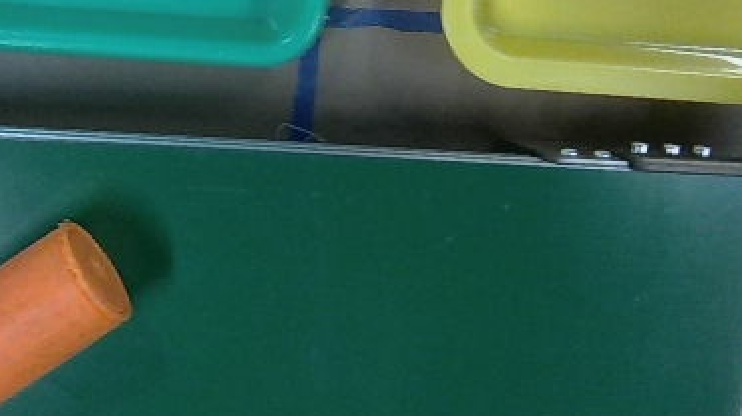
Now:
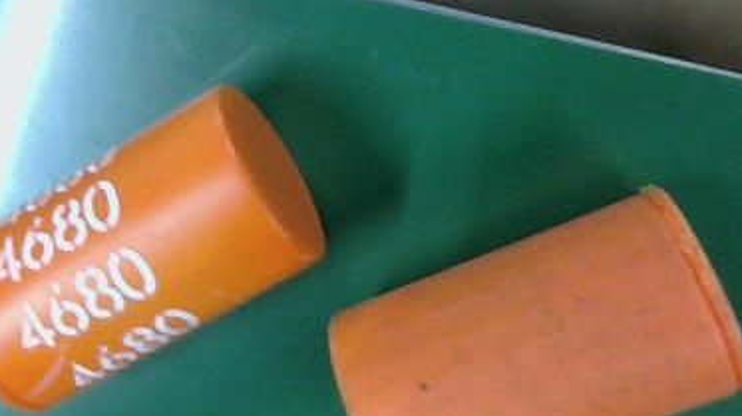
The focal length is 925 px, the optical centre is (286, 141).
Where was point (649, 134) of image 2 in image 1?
[496, 205]
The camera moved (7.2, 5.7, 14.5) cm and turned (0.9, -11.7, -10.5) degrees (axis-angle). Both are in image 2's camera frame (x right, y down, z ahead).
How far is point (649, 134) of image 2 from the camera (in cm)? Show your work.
Match in image 1: (496, 205)
Lens distortion: small
Corrected for the turn = (496, 205) rotated by (-0.9, 11.7, 10.5) degrees = (689, 283)
Parallax in y = 283 - 134 = 149 px
Pixels from centre = 283 - 141 = 142 px
Depth = (focal length * move down - pixels from centre * move ahead) / parallax = (925 * 5.7 - 142 * 14.5) / 149 = (5272.5 - 2059) / 149 = 3213.5 / 149 = 21.6 cm
